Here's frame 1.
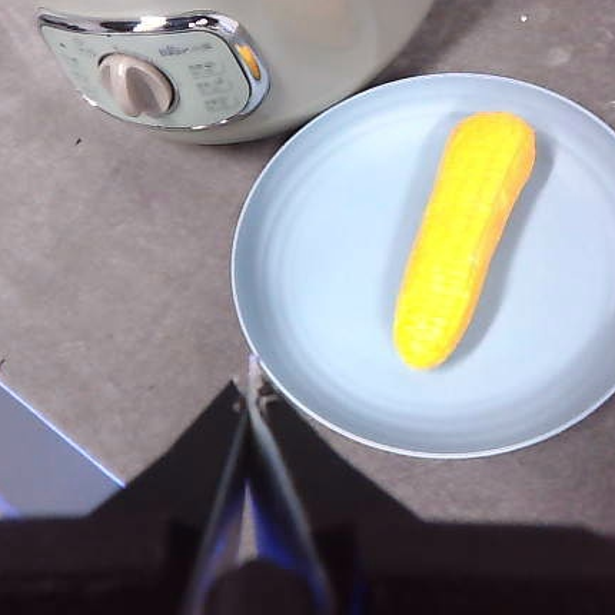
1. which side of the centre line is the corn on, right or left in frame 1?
Right.
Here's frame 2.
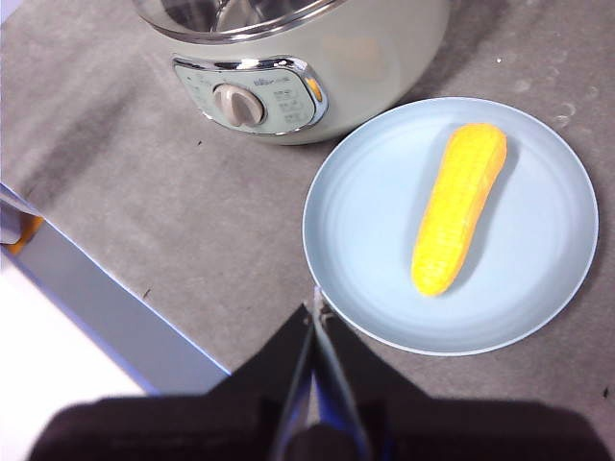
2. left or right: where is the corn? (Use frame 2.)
Right.
